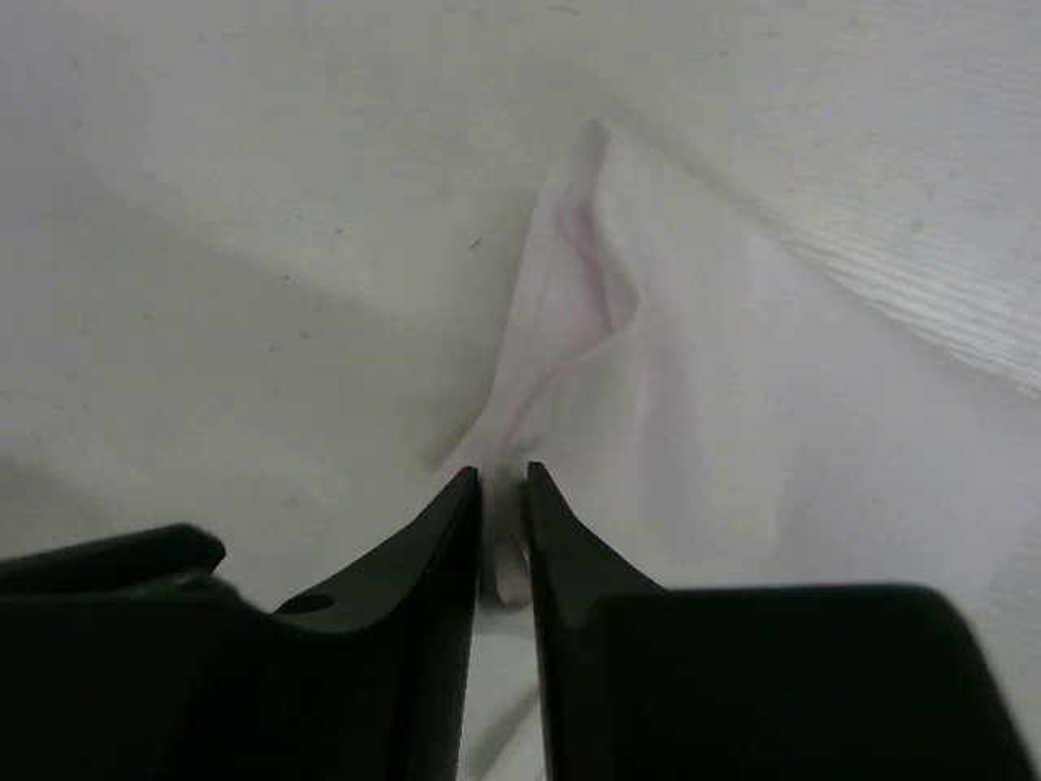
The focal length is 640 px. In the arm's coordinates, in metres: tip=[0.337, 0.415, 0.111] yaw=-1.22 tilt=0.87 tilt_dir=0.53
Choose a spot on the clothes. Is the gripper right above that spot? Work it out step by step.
Clothes: pixel (732, 407)
Going straight down, the gripper lands at: (551, 448)
Gap right in the picture ≈ 0.059 m
Gap up in the picture ≈ 0.013 m
Picture right, in the arm's axes = (cos(yaw), sin(yaw)) = (cos(-1.22), sin(-1.22)) = (0.344, -0.939)
Picture up, in the arm's axes = (-sin(yaw), cos(yaw)) = (0.939, 0.344)
Move = gap right · picture right + gap up · picture up = 0.059 · (0.344, -0.939) + 0.013 · (0.939, 0.344) = (0.033, -0.051) m
Target = tip + move = (0.337, 0.415) + (0.033, -0.051) = (0.370, 0.364) m
Length of the move = √(0.033² + (-0.051)²) = 0.061 m
Lined up (within 0.02 m)? 0.061 ≥ 0.02, so no
